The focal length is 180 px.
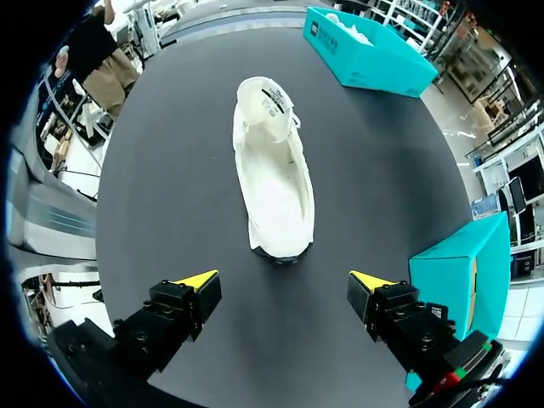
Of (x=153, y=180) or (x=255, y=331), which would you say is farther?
(x=153, y=180)

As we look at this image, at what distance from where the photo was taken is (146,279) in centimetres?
23.1

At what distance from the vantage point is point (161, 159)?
0.931ft

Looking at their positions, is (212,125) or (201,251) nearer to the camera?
(201,251)

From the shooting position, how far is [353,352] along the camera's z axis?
0.22 m

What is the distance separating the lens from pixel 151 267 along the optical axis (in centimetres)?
23.8

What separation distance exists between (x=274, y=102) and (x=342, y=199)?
0.19 meters

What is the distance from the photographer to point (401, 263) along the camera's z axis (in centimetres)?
26.4

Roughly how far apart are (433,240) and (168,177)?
1.773 feet

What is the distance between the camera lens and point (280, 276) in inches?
9.88

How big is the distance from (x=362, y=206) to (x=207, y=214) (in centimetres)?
25.5

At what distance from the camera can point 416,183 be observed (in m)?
0.30

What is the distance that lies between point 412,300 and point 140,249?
0.37 m

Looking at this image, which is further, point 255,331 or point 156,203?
point 156,203

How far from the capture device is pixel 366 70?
11.68 inches

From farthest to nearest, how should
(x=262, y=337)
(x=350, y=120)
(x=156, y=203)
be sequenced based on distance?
(x=350, y=120), (x=156, y=203), (x=262, y=337)

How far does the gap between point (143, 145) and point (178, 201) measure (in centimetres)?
19.0

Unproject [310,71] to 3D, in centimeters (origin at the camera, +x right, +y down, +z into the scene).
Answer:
(6.6, -35.6, 36.0)

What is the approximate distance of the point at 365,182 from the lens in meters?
0.29

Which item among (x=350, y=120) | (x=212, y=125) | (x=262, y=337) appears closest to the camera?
(x=262, y=337)

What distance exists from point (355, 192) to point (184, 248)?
11.82 inches

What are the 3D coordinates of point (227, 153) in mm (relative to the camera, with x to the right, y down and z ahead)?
(-101, -98, 291)

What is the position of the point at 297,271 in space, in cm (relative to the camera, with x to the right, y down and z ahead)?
(1.9, 9.3, 25.4)
